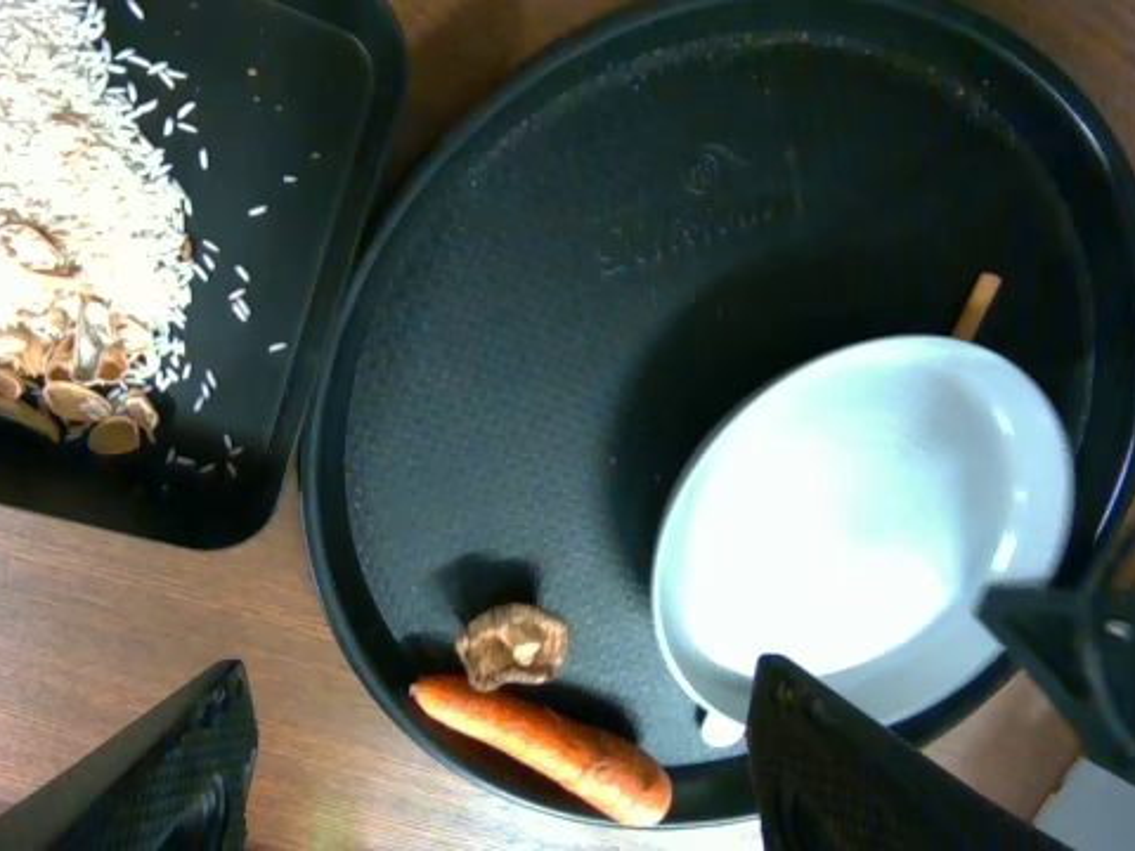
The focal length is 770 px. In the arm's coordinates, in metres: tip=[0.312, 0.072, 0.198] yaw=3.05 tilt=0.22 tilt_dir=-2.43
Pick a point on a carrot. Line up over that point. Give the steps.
Carrot: pixel (571, 752)
Where the gripper would land: (423, 354)
Error right in the image ~ 0.058 m
Error up in the image ~ -0.173 m
Image right, in the arm's axes = (cos(yaw), sin(yaw)) = (cos(3.05), sin(3.05)) = (-0.996, 0.091)
Image up, in the arm's axes = (-sin(yaw), cos(yaw)) = (-0.091, -0.996)
Move = error right * image right + error up * image up = 0.058 * (-0.996, 0.091) + (-0.173) * (-0.091, -0.996) = (-0.042, 0.178) m
Target = tip + move = (0.312, 0.072) + (-0.042, 0.178) = (0.270, 0.250) m
Distance to move = sqrt((-0.042)**2 + 0.178**2) = 0.183 m
Lined up already (within 0.02 m)? 0.183 >= 0.02, so no
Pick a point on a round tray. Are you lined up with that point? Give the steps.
Round tray: pixel (734, 192)
Where the gripper would land: (423, 354)
Error right in the image ~ 0.118 m
Error up in the image ~ 0.059 m
Image right, in the arm's axes = (cos(yaw), sin(yaw)) = (cos(3.05), sin(3.05)) = (-0.996, 0.091)
Image up, in the arm's axes = (-sin(yaw), cos(yaw)) = (-0.091, -0.996)
Move = error right * image right + error up * image up = 0.118 * (-0.996, 0.091) + 0.059 * (-0.091, -0.996) = (-0.123, -0.048) m
Target = tip + move = (0.312, 0.072) + (-0.123, -0.048) = (0.189, 0.024) m
Distance to move = sqrt((-0.123)**2 + (-0.048)**2) = 0.132 m
Lined up (within 0.02 m)? 0.132 >= 0.02, so no
